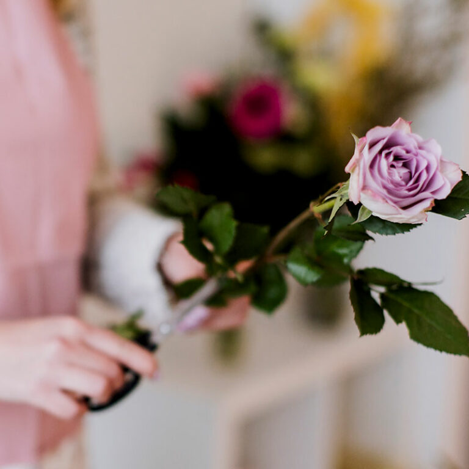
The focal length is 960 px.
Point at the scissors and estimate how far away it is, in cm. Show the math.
Location: (156, 342)
Edges: (94, 411), (213, 278)
Size in the image = √((213 − 94)² + (411 − 278)²) = 178 px
Actual size ≈ 14.3 cm
Depth = focal length × actual size / size in the image = 960 × 14.3 / 178 = 77.1 cm
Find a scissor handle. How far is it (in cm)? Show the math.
Location: (127, 378)
Edges: (96, 411), (152, 341)
Size in the image = √((152 − 96)² + (411 − 341)²) = 90 px
Actual size ≈ 7.3 cm
Depth = focal length × actual size / size in the image = 960 × 7.3 / 90 = 77.9 cm
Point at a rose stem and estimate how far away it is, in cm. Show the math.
Location: (267, 256)
Edges: (173, 316), (333, 200)
Size in the image = √((333 − 173)² + (316 − 200)²) = 198 px
Actual size ≈ 14.7 cm
Depth = focal length × actual size / size in the image = 960 × 14.7 / 198 = 71.3 cm
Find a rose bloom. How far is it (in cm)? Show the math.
Location: (400, 174)
Edges: (349, 162), (454, 186)
Size in the image = √((454 − 349)² + (186 − 162)²) = 108 px
Actual size ≈ 6.0 cm
Depth = focal length × actual size / size in the image = 960 × 6.0 / 108 = 53.3 cm
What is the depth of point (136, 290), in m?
0.91
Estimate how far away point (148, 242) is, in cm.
88.4
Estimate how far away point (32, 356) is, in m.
0.76
